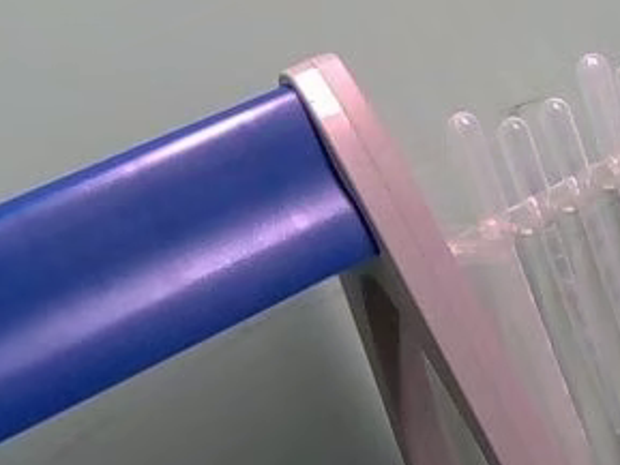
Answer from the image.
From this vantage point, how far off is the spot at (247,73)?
40.0 cm
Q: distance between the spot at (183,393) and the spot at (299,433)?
6.2 cm
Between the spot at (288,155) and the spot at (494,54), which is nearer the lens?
The spot at (288,155)
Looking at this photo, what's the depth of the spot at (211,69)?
39.5 cm
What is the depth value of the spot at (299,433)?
41.7 cm
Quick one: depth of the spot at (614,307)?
45.1 cm
